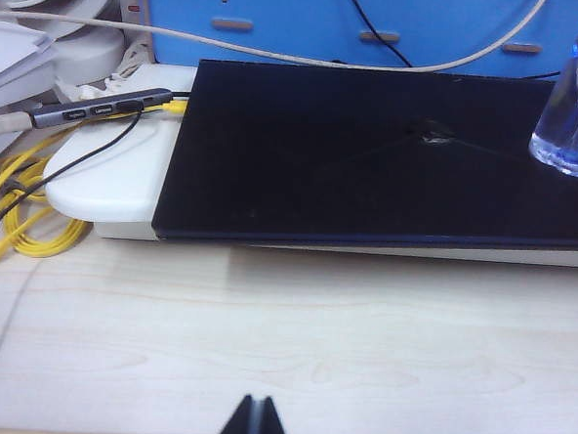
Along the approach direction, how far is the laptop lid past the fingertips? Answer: Roughly 212 mm.
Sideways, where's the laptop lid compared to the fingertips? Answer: That's 53 mm right.
